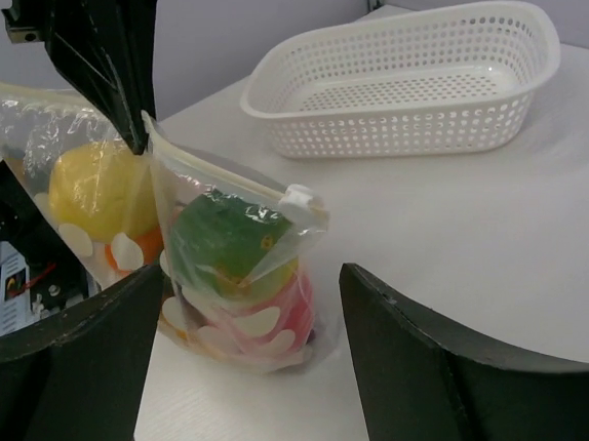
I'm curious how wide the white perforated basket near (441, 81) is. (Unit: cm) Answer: Something like 32.5 cm.
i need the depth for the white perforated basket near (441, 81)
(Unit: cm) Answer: Roughly 56.6 cm from the viewpoint.
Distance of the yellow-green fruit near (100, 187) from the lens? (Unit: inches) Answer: Around 10.0 in.
